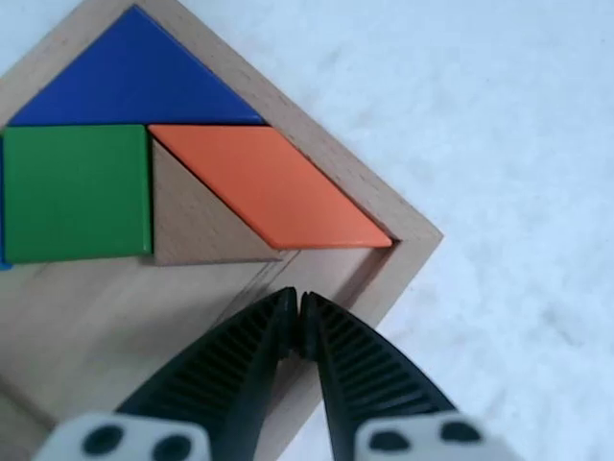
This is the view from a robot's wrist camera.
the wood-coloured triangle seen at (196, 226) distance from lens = 0.115 meters
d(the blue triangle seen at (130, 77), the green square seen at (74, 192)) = 0.033 meters
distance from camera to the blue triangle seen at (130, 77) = 0.114 meters
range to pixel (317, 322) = 0.107 meters
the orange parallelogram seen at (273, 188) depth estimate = 0.118 meters
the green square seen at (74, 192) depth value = 0.109 meters
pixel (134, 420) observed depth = 0.072 meters
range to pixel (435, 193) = 0.132 meters
